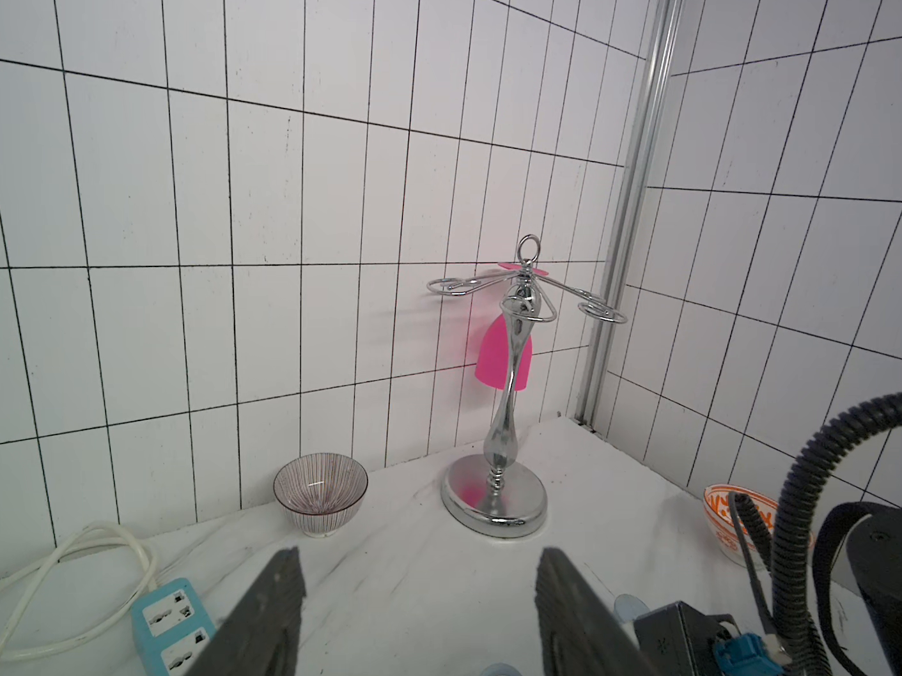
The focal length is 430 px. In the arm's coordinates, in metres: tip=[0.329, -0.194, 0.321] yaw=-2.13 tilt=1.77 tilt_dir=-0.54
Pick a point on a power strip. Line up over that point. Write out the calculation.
Power strip: pixel (173, 627)
Where the gripper would land: below the picture
Gap right in the picture ≈ -0.176 m
Gap up in the picture ≈ 0.206 m
Picture right, in the arm's axes = (cos(yaw), sin(yaw)) = (cos(-2.13), sin(-2.13)) = (-0.531, -0.848)
Picture up, in the arm's axes = (-sin(yaw), cos(yaw)) = (0.848, -0.531)
Move = gap right × picture right + gap up × picture up = -0.176 × (-0.531, -0.848) + 0.206 × (0.848, -0.531) = (0.268, 0.040) m
Goal = tip + move = (0.329, -0.194) + (0.268, 0.040) = (0.597, -0.154) m
Length of the move = √(0.268² + 0.040²) = 0.271 m
Lined up to begin with (within 0.02 m)? 0.271 ≥ 0.02, so no
